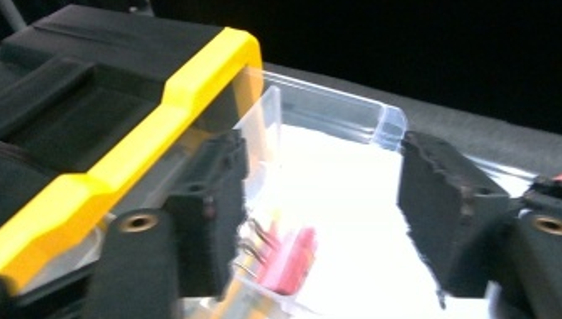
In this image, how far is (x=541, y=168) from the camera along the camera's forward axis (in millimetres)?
1225

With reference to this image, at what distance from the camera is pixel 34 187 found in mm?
142

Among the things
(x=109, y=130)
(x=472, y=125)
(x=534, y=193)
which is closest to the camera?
(x=109, y=130)

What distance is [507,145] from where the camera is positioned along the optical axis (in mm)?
1301

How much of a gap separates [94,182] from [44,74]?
9.2cm

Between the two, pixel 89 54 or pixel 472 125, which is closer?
pixel 89 54

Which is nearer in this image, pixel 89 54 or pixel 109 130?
pixel 109 130

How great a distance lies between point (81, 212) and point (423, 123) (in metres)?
1.438

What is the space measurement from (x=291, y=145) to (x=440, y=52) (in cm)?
121.3

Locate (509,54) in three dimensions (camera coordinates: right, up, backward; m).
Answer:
(0.744, 0.342, -1.154)

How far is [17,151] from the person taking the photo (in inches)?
6.36

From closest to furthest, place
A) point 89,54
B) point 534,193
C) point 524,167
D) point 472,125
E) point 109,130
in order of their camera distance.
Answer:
point 109,130, point 89,54, point 534,193, point 524,167, point 472,125

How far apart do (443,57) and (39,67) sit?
1.321 meters

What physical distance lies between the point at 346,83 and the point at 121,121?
1460 millimetres

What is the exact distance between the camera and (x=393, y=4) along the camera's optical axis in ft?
3.975

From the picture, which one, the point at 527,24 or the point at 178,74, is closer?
the point at 178,74

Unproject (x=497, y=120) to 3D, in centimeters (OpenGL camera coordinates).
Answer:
(81.8, 14.9, -134.8)

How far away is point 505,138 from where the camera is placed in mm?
1317

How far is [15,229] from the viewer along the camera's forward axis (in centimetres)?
12.9

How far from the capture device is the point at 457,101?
54.12 inches

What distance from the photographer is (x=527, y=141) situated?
1.295 metres

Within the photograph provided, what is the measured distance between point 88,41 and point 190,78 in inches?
3.31

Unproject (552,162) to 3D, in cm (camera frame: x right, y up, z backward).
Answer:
(94.1, -0.9, -123.3)
